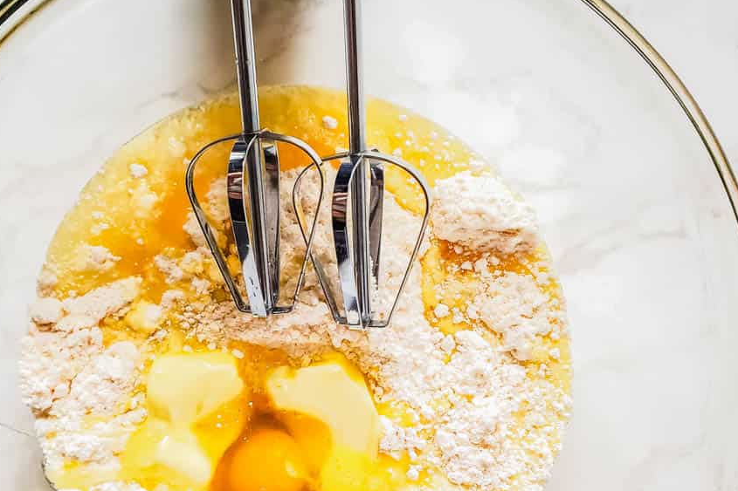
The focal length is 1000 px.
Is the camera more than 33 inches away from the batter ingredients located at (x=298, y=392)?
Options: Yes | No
No
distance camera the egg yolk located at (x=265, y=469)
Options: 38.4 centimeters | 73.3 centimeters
38.4 centimeters
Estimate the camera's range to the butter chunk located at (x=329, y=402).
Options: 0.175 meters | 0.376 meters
0.376 meters
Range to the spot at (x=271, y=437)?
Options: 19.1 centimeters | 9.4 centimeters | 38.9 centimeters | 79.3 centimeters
38.9 centimeters
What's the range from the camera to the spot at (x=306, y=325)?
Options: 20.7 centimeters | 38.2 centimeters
38.2 centimeters
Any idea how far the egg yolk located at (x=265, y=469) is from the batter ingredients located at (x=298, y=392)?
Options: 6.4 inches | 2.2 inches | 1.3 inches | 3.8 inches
1.3 inches
